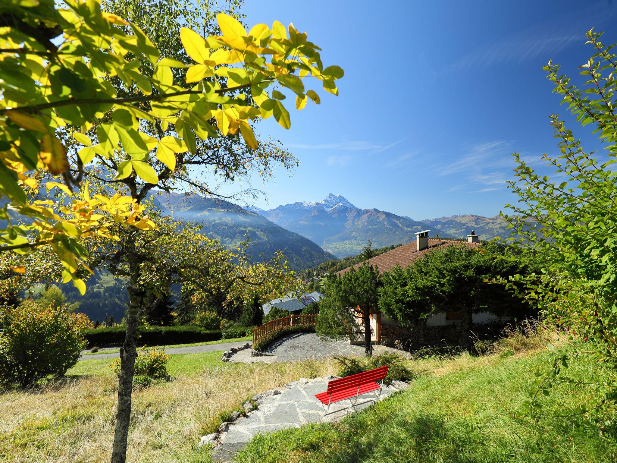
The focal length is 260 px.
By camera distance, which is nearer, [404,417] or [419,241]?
[404,417]

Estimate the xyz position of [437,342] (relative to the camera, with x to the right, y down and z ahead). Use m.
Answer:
(7.01, 6.03, 14.37)

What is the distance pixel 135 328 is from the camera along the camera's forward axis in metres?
4.15

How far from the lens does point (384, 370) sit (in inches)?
225

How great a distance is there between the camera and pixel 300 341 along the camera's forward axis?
714 inches

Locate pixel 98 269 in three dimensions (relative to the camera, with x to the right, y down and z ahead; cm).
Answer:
(-299, 54, 377)

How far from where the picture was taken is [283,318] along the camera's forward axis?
20.2m

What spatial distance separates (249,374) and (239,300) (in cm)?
367

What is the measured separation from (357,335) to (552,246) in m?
15.8

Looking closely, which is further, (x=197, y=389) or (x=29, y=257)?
(x=197, y=389)

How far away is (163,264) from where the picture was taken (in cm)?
402

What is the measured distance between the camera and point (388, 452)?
299cm

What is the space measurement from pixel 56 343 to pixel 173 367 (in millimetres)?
5736

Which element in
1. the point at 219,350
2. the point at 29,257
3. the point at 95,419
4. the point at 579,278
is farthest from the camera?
the point at 219,350

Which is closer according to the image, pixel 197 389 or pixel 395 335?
pixel 197 389

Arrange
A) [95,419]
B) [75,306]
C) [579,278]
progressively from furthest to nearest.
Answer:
1. [75,306]
2. [95,419]
3. [579,278]

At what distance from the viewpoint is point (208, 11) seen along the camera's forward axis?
13.4ft

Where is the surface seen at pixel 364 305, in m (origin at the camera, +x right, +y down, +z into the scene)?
(2.84, 3.73, 13.30)

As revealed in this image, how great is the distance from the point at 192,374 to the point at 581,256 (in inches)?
482

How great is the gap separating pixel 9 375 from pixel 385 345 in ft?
53.1

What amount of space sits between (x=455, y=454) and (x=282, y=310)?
2179 centimetres

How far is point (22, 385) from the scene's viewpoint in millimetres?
8820

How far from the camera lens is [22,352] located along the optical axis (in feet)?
30.1
